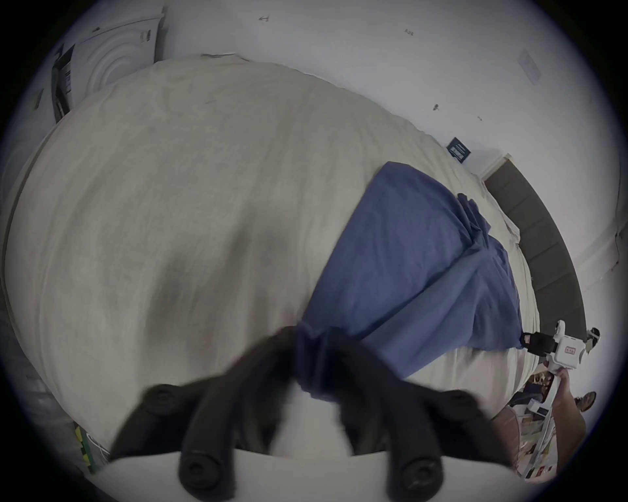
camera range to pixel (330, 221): 0.173m
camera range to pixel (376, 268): 0.165m
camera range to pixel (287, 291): 0.131m
